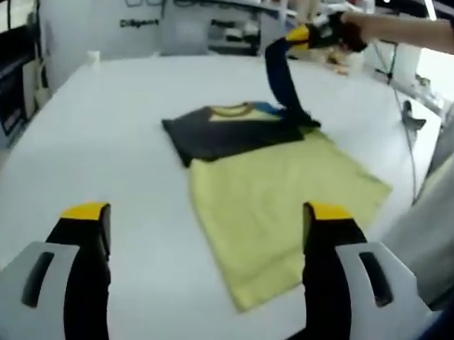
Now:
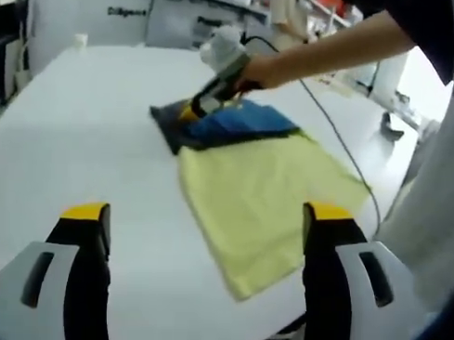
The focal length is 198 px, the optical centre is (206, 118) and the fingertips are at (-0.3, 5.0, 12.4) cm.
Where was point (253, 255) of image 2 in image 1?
[258, 266]
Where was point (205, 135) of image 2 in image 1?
[217, 144]
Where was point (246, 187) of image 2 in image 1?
[256, 195]
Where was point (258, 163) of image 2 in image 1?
[270, 170]
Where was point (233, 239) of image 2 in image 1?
[239, 250]
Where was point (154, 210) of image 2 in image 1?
[161, 222]
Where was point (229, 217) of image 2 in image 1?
[237, 228]
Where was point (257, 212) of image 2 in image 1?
[266, 221]
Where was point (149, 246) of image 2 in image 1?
[154, 257]
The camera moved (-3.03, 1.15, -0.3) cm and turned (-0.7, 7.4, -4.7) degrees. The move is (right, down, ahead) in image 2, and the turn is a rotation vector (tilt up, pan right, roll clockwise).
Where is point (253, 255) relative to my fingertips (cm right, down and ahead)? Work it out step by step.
Match in image 1: (258, 266)
Lens distortion: large, but it mostly cancels out here
With the camera's turn undone = (258, 266) rotated by (0.7, -7.4, 4.7) degrees = (219, 262)
Parallax in x = 219 − 253 = -34 px
Pixels from centre = 219 − 206 = 13 px
Depth = (focal length × move right − pixels from centre × move ahead) ÷ parallax = (198 × (-3.03) − 13 × (-0.3)) ÷ (-34) = (-599.94 − (-3.9)) ÷ (-34) = -596.04 ÷ (-34) = 17.5 cm
Right of the camera ≈ 5.2 cm
Down from the camera ≈ 15.1 cm
Offset = (right, down, depth) − fingertips = (5.2, 15.1, 17.5) − (-0.3, 5.0, 12.4) = (5.5, 10.1, 5.1) cm
Between the fingers? no
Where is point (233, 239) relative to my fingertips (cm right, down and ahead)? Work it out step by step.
Match in image 1: (239, 250)
Lens distortion: large, but it mostly cancels out here
With the camera's turn undone = (239, 250) rotated by (0.7, -7.4, 4.7) degrees = (202, 246)
Parallax in x = 202 − 233 = -31 px
Pixels from centre = 202 − 206 = -4 px
Depth = (focal length × move right − pixels from centre × move ahead) ÷ parallax = (198 × (-3.03) − (-4) × (-0.3)) ÷ (-31) = (-599.94 − 1.2) ÷ (-31) = -601.14 ÷ (-31) = 19.4 cm
Right of the camera ≈ 3.1 cm
Down from the camera ≈ 13.8 cm
Offset = (right, down, depth) − fingertips = (3.1, 13.8, 19.4) − (-0.3, 5.0, 12.4) = (3.4, 8.8, 7.0) cm
Between the fingers? no
